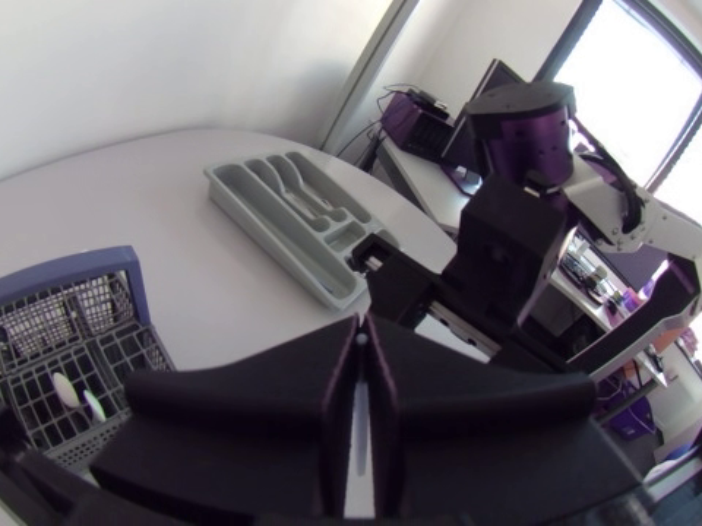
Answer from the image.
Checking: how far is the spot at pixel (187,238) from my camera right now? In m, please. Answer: It's about 0.497m away.
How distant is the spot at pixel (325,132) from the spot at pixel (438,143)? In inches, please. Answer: About 24.3in.
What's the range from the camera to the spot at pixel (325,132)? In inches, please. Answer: Maybe 38.0in.
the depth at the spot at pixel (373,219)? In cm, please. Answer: I'd say 72.6cm.
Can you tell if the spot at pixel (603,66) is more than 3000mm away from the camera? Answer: no
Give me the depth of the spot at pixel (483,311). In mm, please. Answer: Somewhere near 155mm.
